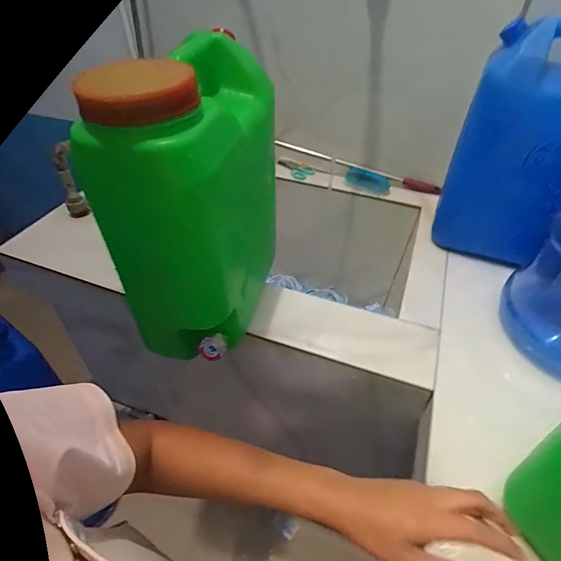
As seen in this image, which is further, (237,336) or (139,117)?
(237,336)

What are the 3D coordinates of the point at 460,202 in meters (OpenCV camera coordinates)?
(0.357, -0.155, 0.762)

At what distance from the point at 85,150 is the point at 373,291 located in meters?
0.971

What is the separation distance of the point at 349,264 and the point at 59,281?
2.574 feet

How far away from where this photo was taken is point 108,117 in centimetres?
37.8

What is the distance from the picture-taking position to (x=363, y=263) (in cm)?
118.0

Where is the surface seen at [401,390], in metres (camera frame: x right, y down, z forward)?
(0.214, 0.196, 0.684)

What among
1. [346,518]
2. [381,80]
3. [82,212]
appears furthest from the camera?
[381,80]

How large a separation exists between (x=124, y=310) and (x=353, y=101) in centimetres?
80.9

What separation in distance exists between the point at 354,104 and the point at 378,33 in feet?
0.656

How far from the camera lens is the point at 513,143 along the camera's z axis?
66.1 centimetres

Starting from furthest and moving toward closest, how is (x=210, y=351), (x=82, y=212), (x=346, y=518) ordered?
(x=82, y=212)
(x=210, y=351)
(x=346, y=518)

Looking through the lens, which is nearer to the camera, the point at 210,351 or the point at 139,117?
the point at 139,117

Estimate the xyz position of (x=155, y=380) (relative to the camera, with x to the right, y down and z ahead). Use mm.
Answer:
(-294, 235, 900)

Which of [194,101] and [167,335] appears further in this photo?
[167,335]

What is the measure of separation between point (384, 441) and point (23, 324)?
159.6 centimetres

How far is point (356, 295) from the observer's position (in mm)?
1232

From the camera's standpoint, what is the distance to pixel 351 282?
1222 mm

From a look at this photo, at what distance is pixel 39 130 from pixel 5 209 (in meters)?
0.300

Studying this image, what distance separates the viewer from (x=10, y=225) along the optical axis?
94.2cm

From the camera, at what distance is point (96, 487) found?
292 millimetres

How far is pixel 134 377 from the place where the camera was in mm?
894

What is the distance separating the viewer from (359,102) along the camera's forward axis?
1062mm
